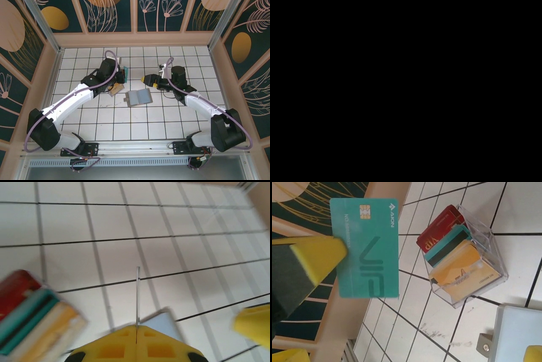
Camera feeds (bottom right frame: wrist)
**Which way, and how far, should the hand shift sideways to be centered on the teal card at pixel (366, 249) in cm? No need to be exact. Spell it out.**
Left: four centimetres.

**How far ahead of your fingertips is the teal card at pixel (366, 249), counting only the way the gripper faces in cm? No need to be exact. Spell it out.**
Eleven centimetres.

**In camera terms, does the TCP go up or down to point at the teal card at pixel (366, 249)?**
Up.

